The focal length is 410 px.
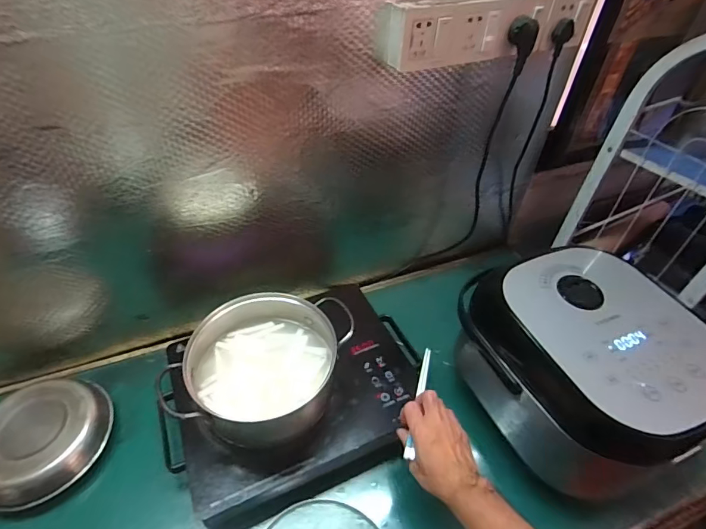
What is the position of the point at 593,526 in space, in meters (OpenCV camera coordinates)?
(0.344, 0.376, 0.628)

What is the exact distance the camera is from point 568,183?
3.416 ft

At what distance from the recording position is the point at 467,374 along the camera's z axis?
2.422 ft

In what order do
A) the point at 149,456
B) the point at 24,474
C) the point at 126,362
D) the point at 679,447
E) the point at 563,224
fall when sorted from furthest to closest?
the point at 563,224, the point at 126,362, the point at 149,456, the point at 24,474, the point at 679,447

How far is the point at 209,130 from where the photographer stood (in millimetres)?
597

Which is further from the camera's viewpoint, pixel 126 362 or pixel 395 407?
pixel 126 362

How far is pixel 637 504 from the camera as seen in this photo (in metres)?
0.620

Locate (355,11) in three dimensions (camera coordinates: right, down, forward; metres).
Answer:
(0.004, -0.359, 0.574)

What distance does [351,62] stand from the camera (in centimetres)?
61.8

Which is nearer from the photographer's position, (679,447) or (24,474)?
(679,447)

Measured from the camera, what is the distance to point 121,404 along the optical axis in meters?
0.727

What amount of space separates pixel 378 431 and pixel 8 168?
0.638m

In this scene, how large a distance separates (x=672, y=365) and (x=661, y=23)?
2.403 feet

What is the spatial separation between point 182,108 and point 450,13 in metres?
0.406

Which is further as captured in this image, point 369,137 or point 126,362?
point 126,362

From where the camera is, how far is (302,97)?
627mm

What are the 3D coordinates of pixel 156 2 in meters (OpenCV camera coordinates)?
(-0.235, -0.314, 0.473)

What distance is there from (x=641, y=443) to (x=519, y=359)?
0.153 m

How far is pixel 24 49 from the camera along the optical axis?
0.447 m

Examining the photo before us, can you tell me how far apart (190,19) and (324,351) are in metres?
0.518

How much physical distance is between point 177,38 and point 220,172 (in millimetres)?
202

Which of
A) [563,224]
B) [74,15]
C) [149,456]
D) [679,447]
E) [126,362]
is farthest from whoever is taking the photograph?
[563,224]

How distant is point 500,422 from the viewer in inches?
26.77
